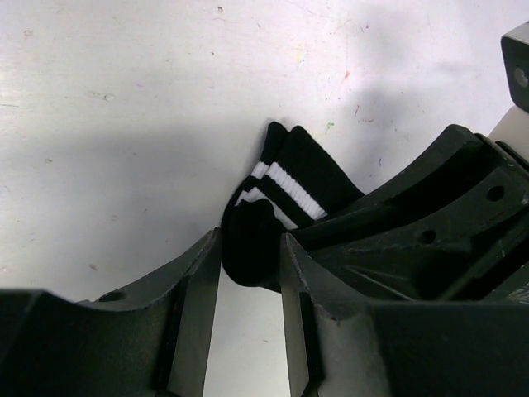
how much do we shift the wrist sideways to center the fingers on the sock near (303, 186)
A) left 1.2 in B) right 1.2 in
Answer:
B)
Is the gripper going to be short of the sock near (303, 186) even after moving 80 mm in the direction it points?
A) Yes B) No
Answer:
B)
